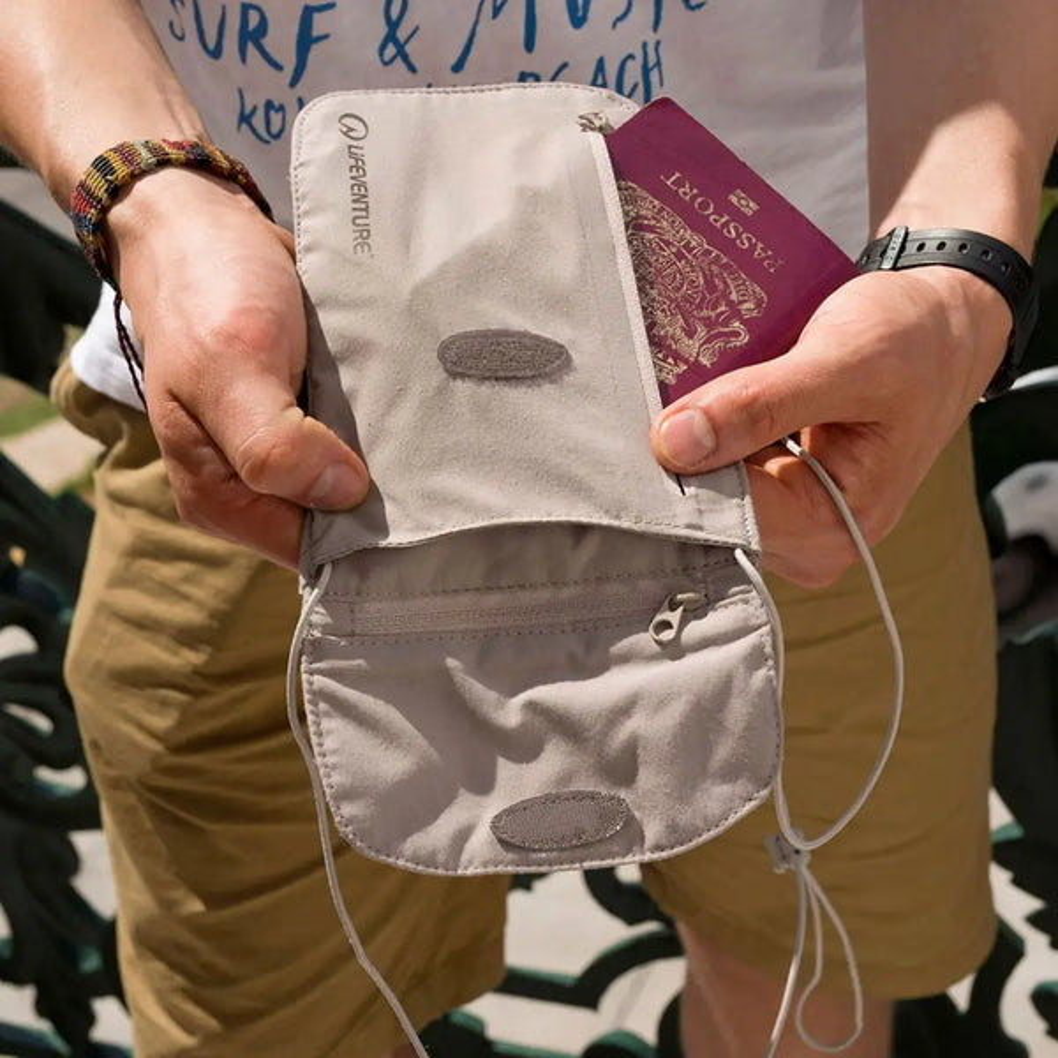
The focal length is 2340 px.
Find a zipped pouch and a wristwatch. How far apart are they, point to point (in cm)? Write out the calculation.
Zipped pouch: pixel (510, 503), depth ~ 67.2 cm
Wristwatch: pixel (979, 265), depth ~ 72.8 cm
Offset in the image plane ~ 16.3 cm
Depth offset = 72.8 - 67.2 = 5.6 cm
Distance = sqrt(offset in the image plane**2 + depth offset**2) = sqrt(16.3**2 + 5.6**2) = 17.2 cm
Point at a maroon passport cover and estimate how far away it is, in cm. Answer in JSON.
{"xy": [713, 251], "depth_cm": 71.6}
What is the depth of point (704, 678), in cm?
66.6
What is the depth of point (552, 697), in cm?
66.9
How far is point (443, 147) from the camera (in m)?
0.72
